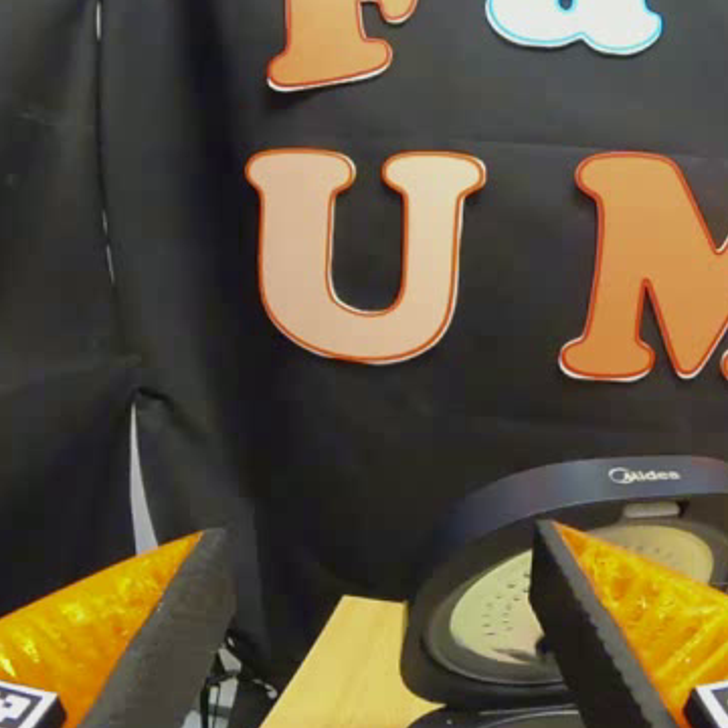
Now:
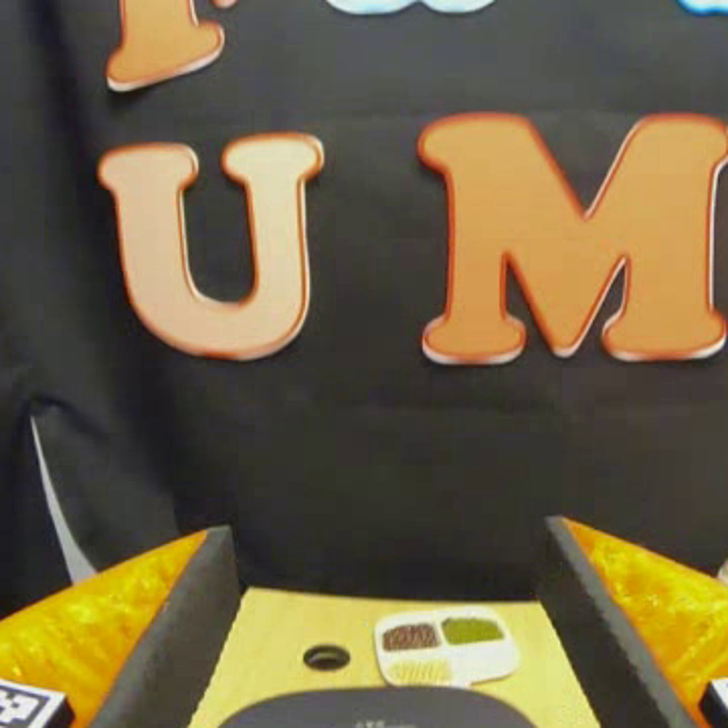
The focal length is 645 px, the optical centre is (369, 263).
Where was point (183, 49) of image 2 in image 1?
[350, 59]
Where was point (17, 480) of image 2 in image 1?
[110, 474]
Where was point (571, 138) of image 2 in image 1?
[709, 180]
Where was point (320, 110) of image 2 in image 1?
[480, 132]
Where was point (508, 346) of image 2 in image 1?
[637, 368]
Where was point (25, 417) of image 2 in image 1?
[127, 409]
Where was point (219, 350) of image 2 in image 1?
[351, 355]
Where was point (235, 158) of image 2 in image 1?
[396, 169]
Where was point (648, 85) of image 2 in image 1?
out of view
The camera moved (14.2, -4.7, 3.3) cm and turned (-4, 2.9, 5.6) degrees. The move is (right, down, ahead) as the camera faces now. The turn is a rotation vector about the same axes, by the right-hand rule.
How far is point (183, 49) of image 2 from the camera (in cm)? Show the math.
In image 1: (350, 59)
Lens distortion: too large to triangulate
Depth ~ 79.2 cm
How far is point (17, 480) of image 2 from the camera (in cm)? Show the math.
In image 1: (110, 474)
Lens distortion: too large to triangulate
Depth ~ 85.4 cm
